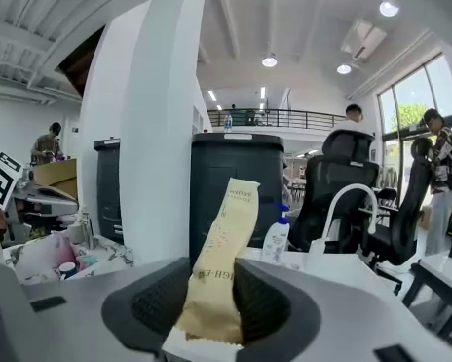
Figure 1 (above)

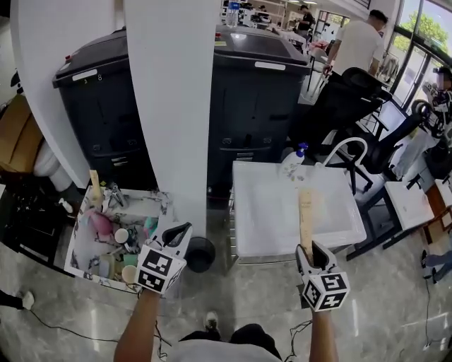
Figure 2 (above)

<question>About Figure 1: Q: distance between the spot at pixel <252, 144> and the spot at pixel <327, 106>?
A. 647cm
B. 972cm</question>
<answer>A. 647cm</answer>
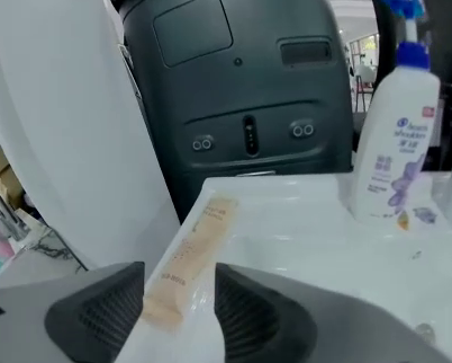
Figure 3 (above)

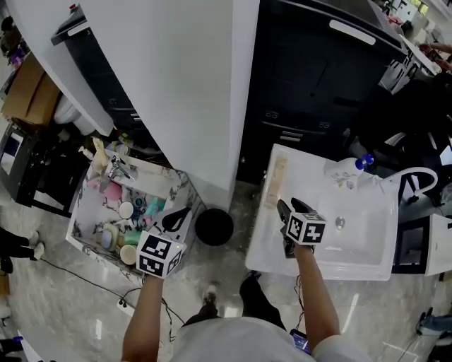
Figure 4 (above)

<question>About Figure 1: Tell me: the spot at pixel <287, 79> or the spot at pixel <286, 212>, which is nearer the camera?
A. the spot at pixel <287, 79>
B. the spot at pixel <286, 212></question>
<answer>B. the spot at pixel <286, 212></answer>
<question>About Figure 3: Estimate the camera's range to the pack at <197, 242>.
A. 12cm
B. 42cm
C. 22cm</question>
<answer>C. 22cm</answer>
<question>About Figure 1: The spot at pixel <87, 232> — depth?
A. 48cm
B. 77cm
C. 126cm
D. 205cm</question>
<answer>A. 48cm</answer>
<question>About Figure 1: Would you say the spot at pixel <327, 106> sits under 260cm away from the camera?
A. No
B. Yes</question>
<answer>A. No</answer>
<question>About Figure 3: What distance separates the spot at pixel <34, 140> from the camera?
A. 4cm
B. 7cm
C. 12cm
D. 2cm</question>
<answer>C. 12cm</answer>
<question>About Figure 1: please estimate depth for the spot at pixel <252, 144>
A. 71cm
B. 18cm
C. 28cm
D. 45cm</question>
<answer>A. 71cm</answer>
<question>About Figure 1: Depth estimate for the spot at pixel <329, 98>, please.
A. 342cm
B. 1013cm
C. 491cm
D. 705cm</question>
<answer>C. 491cm</answer>
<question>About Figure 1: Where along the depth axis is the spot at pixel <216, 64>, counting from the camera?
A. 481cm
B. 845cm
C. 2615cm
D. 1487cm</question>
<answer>A. 481cm</answer>
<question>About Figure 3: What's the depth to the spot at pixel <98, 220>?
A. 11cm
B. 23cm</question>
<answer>B. 23cm</answer>
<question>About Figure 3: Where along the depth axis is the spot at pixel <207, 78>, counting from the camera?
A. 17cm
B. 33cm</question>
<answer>B. 33cm</answer>
